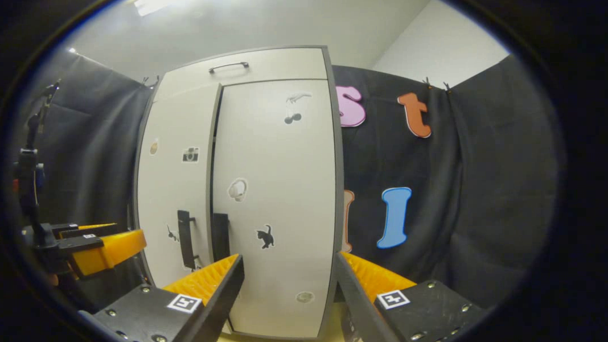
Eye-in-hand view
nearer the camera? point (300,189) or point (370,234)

point (300,189)

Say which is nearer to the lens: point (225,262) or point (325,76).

point (225,262)

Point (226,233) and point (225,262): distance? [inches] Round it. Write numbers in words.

ten inches

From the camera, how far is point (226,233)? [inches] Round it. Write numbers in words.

thirteen inches

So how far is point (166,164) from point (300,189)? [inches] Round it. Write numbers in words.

thirteen inches

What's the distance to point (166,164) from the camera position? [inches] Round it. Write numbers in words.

thirteen inches

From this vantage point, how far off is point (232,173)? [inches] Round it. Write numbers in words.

fourteen inches

